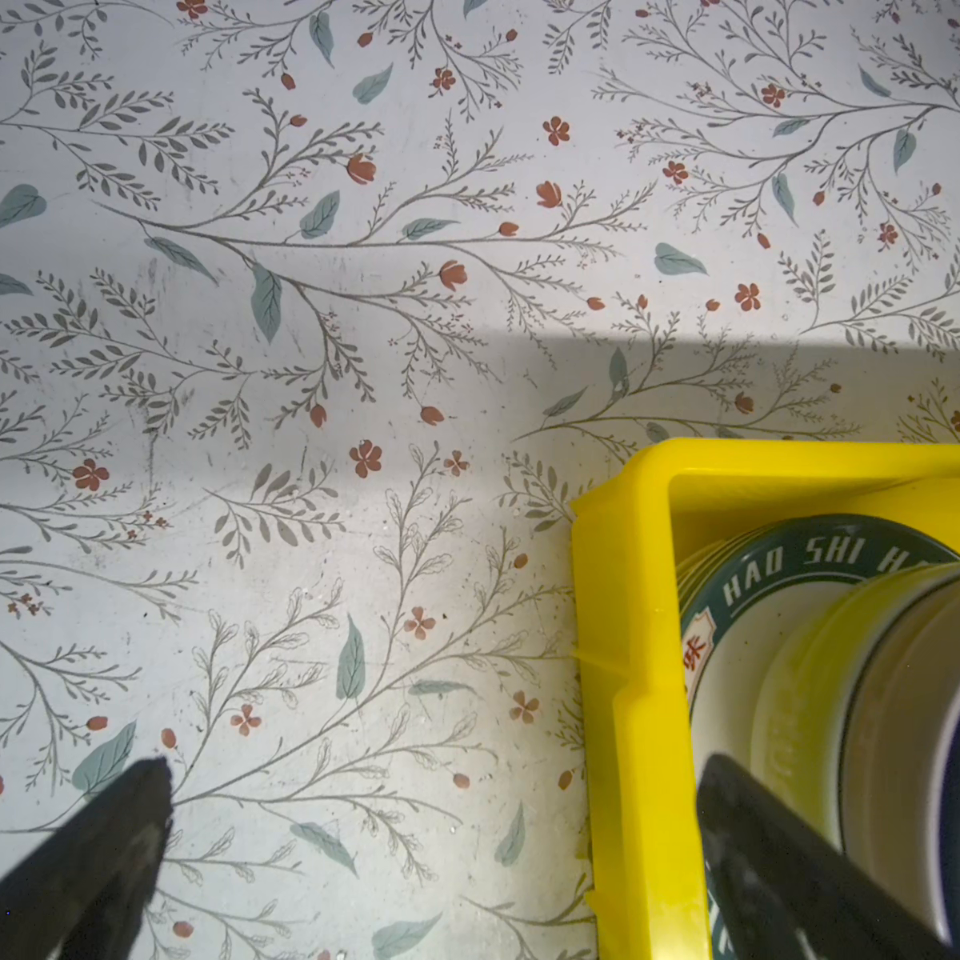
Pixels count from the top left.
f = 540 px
How far is the yellow plastic bin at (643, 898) from where the picture was taken?
Options: 7.2 centimeters | 15.8 centimeters
15.8 centimeters
aligned with the yellow plastic bin within 5 centimeters?
Options: Yes | No
No
